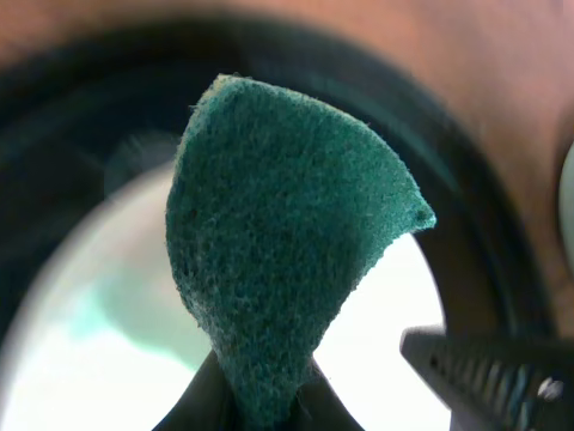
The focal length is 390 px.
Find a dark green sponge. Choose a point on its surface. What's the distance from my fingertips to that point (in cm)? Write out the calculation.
Where the fingertips would meet: at (256, 353), depth ≈ 9.5 cm
Dark green sponge: at (295, 198), depth ≈ 7.2 cm
Ahead = object depth - fingertip depth = 7.2 - 9.5 = -2.3 cm
Right of the fingertips ≈ 0.8 cm
Down from the fingertips ≈ -3.7 cm
Total distance = sqrt(ahead^2 + right^2 + down^2) = sqrt((-2.3)^2 + 0.8^2 + (-3.7)^2) = 4.4 cm
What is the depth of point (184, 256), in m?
0.07
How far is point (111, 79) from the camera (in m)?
0.15
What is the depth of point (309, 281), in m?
0.07
